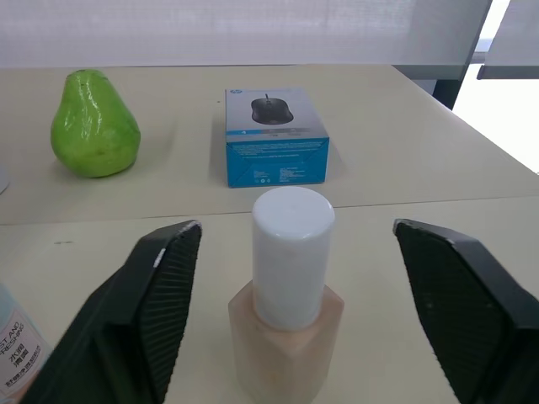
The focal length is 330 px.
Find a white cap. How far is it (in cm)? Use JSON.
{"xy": [292, 216], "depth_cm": 9.5}
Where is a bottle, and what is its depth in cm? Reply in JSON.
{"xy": [285, 315], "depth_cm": 10.9}
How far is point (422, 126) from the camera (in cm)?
39.1
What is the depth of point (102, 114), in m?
0.27
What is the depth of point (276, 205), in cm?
9.8
